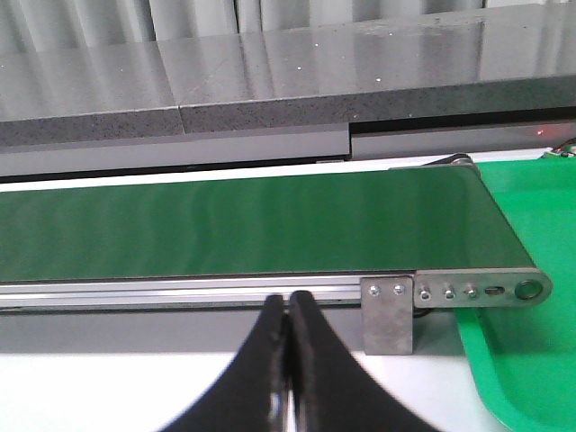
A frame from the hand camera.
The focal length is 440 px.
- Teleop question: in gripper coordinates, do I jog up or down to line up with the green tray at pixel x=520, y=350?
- It's down in the gripper's frame.
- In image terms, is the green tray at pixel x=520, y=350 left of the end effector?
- No.
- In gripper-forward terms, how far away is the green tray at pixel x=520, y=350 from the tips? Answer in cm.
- 15.3 cm ahead.
